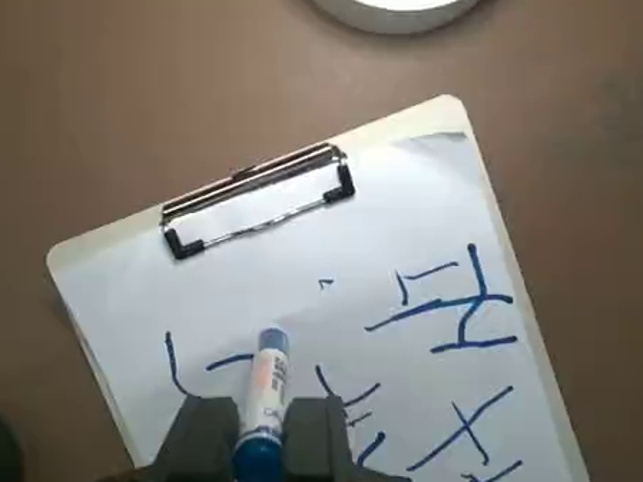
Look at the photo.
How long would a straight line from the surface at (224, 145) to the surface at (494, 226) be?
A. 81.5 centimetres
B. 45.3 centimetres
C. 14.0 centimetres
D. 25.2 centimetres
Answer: C
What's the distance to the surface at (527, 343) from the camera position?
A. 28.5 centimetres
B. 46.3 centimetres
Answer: A
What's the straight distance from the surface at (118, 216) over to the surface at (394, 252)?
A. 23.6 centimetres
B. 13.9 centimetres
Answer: B
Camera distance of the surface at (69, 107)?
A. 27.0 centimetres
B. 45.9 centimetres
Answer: A
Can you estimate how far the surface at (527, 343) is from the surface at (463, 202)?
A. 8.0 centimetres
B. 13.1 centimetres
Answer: A
